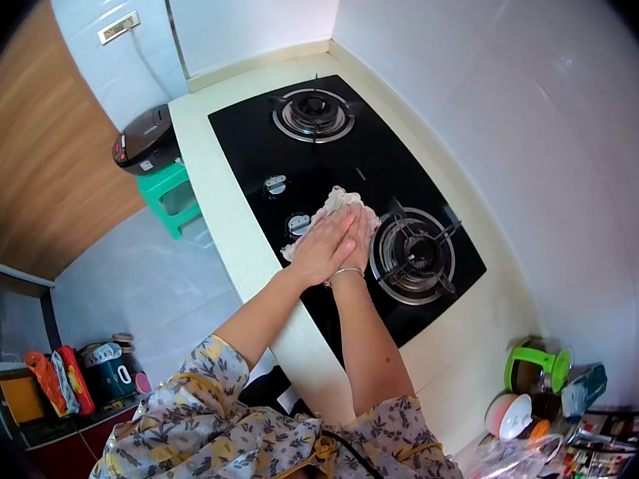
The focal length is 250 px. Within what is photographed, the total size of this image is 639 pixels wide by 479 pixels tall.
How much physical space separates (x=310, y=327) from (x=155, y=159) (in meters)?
1.007

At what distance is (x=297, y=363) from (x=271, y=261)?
7.87 inches

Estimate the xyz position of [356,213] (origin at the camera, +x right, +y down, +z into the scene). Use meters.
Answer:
(0.074, -0.052, 0.488)

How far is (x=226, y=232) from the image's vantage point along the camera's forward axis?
47.1 centimetres

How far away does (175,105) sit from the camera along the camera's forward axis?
568 millimetres

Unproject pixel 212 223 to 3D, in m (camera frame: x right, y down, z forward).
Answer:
(-0.222, -0.035, 0.476)

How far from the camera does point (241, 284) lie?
445 mm

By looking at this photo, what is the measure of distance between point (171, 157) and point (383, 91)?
35.08 inches

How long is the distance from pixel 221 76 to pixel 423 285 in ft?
2.669

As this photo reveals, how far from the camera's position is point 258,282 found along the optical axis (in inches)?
17.56

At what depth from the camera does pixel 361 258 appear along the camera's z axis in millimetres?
442

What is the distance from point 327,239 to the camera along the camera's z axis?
0.422 metres

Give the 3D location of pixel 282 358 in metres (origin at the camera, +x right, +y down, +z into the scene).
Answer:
(-0.071, 0.222, 0.415)

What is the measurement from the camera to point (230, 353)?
0.918 ft

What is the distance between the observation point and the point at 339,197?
49.1 centimetres

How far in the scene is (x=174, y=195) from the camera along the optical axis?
1315 millimetres
